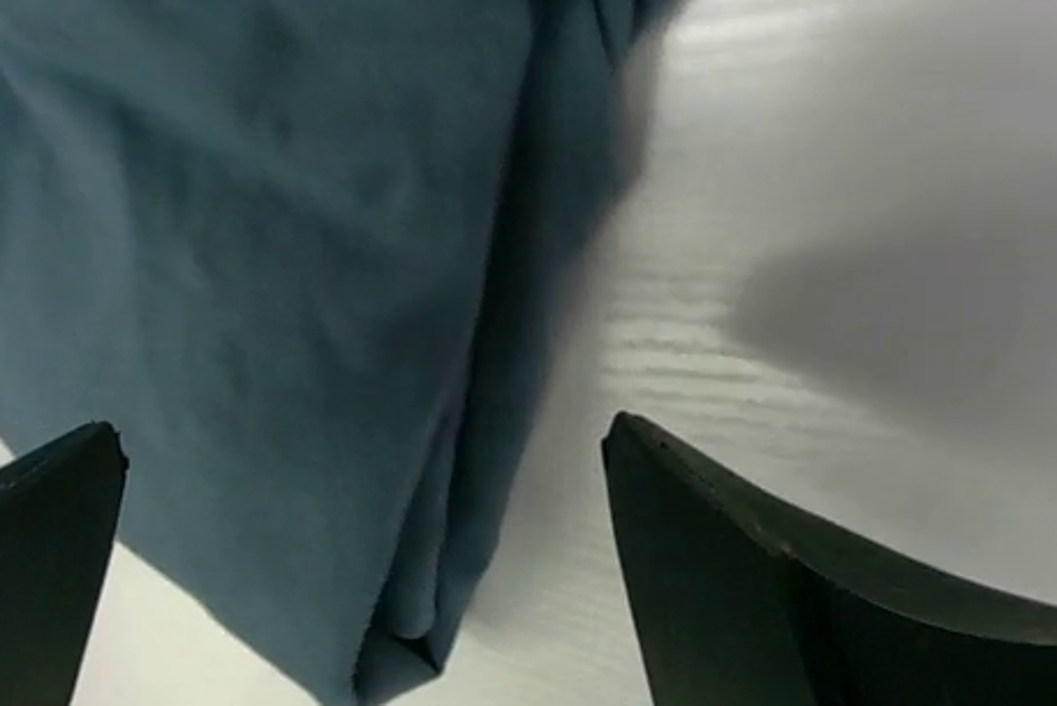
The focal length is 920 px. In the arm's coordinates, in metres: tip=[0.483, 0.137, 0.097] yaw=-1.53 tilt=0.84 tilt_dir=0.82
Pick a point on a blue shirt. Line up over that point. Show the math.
Blue shirt: pixel (207, 174)
Where the gripper would land: (531, 347)
Offset right in the picture ≈ -0.058 m
Offset up in the picture ≈ 0.035 m
Picture right, in the arm's axes = (cos(yaw), sin(yaw)) = (cos(-1.53), sin(-1.53)) = (0.041, -0.999)
Picture up, in the arm's axes = (-sin(yaw), cos(yaw)) = (0.999, 0.041)
Move = offset right * picture right + offset up * picture up = -0.058 * (0.041, -0.999) + 0.035 * (0.999, 0.041) = (0.033, 0.059) m
New position = tip + move = (0.483, 0.137) + (0.033, 0.059) = (0.516, 0.196) m
Length of the move = sqrt(0.033^2 + 0.059^2) = 0.068 m
Lined up before the move (within 0.02 m)? 0.068 >= 0.02, so no
